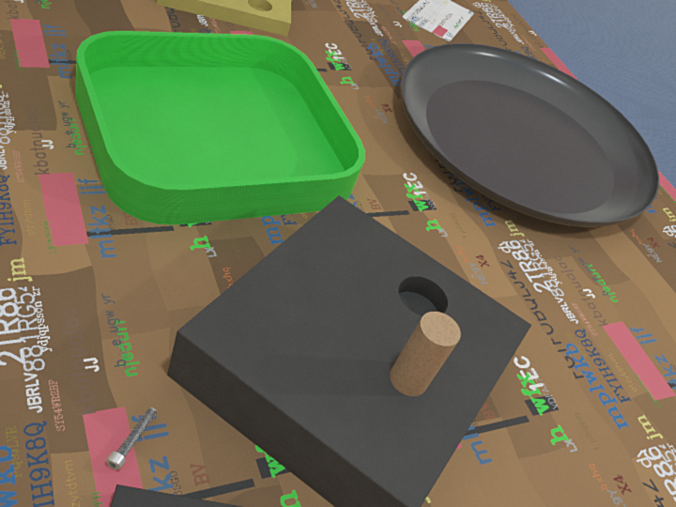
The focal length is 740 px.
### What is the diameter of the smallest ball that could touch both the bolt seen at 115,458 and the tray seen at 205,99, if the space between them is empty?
132 millimetres

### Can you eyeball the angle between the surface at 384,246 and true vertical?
90°

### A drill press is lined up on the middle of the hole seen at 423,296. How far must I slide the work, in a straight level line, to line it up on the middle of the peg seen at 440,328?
61 millimetres

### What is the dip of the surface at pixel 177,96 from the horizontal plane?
0°

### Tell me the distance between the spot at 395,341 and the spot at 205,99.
259 millimetres

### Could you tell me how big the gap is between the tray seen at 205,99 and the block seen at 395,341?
24 millimetres

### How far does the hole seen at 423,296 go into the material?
14 millimetres

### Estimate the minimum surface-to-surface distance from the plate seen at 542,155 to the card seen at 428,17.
45 millimetres

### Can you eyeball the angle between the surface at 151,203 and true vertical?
0°

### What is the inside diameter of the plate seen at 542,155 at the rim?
231 millimetres

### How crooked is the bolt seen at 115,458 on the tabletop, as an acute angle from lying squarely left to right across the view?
68°

